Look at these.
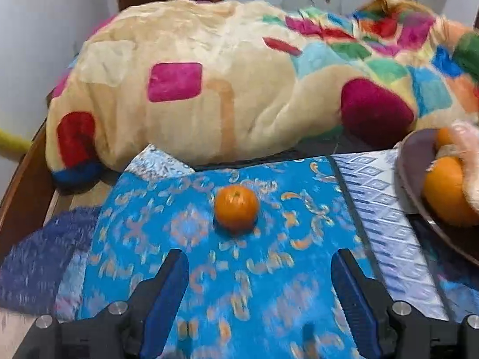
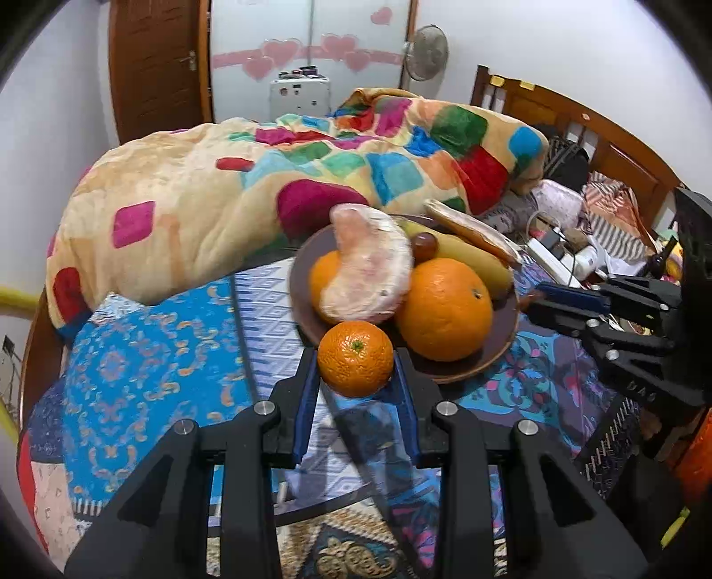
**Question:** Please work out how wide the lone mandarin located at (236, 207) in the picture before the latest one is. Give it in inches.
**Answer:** 1.3 in

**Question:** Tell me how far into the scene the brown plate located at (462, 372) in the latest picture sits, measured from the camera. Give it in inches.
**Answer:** 6.3 in

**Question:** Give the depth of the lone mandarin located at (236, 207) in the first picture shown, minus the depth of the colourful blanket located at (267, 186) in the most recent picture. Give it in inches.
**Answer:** -7.4 in

